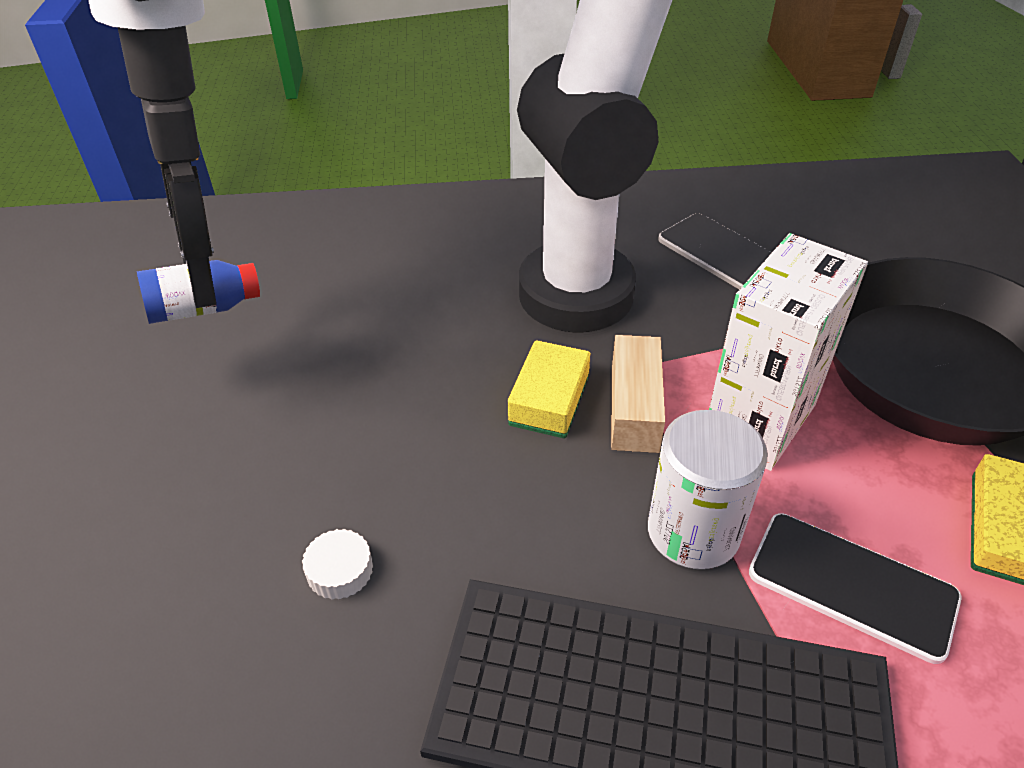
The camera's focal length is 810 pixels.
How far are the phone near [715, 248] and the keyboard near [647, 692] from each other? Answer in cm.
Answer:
53.4 cm
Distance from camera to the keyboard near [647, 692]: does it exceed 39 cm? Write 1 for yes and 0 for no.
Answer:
1
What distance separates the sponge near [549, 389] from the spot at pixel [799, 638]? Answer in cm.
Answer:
28.7 cm
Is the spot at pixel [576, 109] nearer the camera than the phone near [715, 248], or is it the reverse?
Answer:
the spot at pixel [576, 109]
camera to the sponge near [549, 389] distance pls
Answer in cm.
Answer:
73.1 cm
